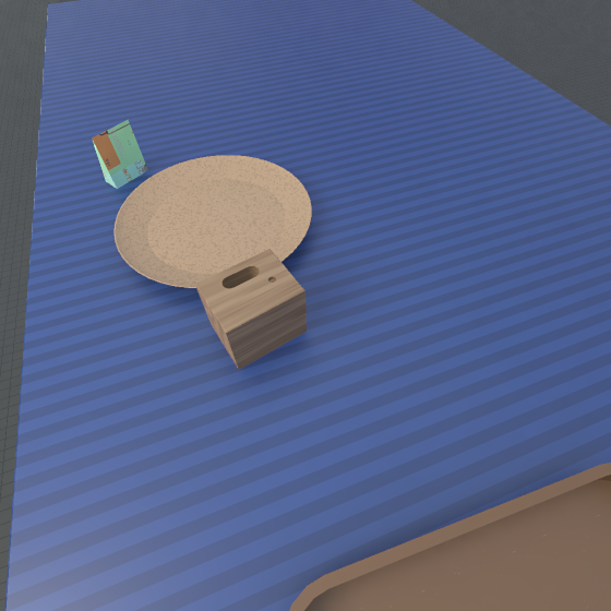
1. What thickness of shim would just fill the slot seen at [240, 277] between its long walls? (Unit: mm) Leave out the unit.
12
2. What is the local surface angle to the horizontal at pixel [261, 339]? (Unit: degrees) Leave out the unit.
90
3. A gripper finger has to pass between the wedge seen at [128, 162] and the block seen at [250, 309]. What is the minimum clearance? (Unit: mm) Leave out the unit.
235
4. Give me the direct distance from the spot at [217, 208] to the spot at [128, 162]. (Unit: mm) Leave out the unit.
127
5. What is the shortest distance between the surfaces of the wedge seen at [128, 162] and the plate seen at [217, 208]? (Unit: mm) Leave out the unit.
38
